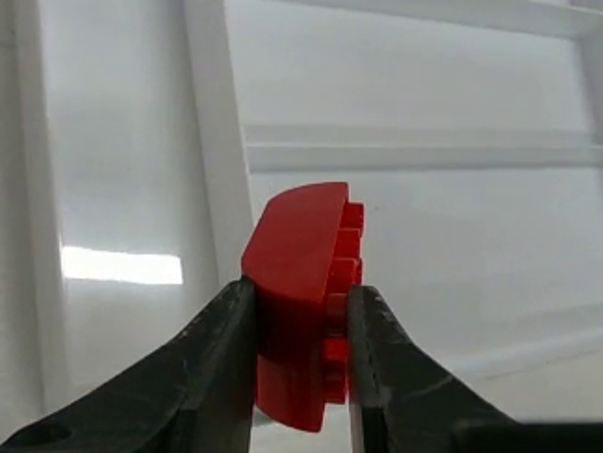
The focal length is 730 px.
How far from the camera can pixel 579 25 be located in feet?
1.354

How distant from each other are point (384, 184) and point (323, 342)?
0.203 meters

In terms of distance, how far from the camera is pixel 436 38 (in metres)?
0.376

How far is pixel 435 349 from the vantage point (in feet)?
1.103

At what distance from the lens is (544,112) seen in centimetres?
40.7

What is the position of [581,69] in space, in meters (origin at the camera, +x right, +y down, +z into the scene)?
(0.170, -0.095, 0.430)

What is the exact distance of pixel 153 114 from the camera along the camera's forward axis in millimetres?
292

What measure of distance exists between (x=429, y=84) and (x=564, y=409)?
184mm

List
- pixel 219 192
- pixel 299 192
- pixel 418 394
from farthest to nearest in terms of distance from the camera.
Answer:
pixel 219 192 → pixel 299 192 → pixel 418 394

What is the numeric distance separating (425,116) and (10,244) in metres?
0.203

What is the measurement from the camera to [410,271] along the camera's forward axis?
0.337 m

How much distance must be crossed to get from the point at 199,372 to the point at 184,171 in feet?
0.665

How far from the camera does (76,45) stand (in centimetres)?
28.2

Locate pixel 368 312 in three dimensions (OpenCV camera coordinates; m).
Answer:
(0.012, 0.015, 0.125)

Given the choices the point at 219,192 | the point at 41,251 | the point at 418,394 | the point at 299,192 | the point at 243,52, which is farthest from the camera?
the point at 243,52

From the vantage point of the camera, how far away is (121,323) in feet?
0.887

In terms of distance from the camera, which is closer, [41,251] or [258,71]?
[41,251]

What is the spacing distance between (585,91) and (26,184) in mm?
323

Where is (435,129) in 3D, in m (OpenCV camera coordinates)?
(0.068, -0.049, 0.364)

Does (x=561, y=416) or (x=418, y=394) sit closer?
(x=418, y=394)

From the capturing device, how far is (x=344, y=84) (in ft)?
1.115

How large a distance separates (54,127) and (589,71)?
12.38 inches

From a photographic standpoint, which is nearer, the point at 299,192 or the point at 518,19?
the point at 299,192
